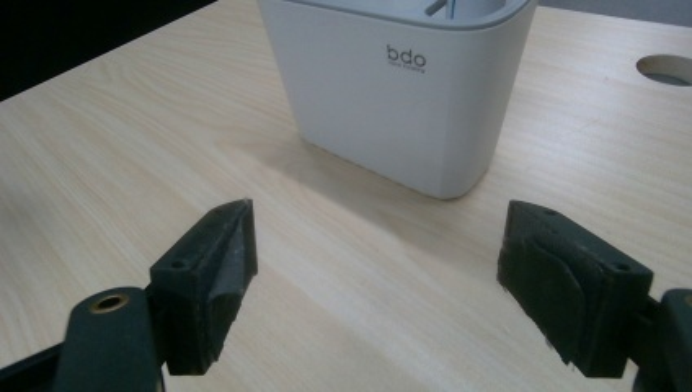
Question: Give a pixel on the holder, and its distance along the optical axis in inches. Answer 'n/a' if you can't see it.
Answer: (400,80), 7 inches

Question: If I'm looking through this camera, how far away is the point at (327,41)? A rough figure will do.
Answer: The point at (327,41) sits about 7 inches away.

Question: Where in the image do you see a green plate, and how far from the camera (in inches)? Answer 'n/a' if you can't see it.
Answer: n/a

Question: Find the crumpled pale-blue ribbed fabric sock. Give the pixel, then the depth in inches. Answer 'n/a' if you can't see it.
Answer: n/a

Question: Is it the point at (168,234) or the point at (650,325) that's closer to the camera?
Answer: I'd say the point at (650,325).

